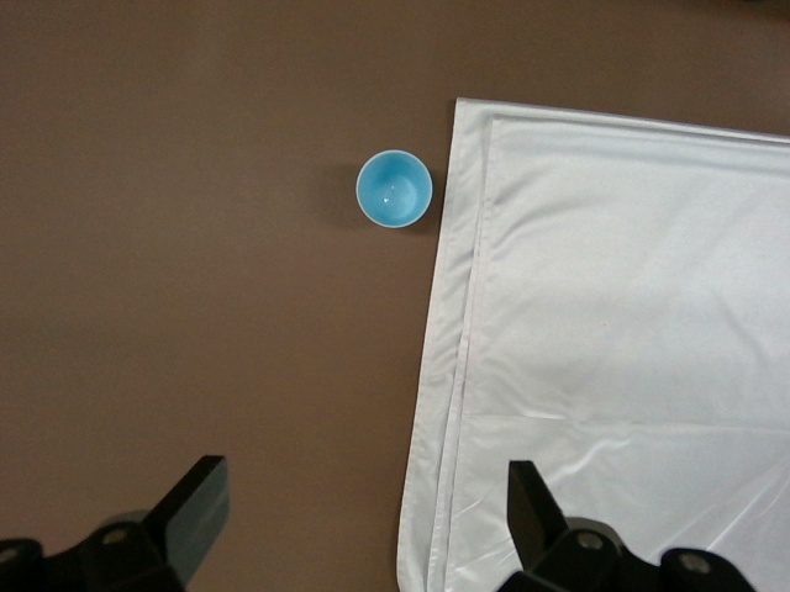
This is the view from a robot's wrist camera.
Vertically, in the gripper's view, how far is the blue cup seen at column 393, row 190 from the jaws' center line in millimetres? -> 157 mm up relative to the gripper axis.
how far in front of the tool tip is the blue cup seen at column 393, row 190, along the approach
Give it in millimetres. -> 411 mm.
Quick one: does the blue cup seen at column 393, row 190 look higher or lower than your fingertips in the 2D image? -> The blue cup seen at column 393, row 190 is higher in the 2D image.
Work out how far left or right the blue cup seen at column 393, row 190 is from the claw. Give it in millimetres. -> Estimate: 3 mm to the right.
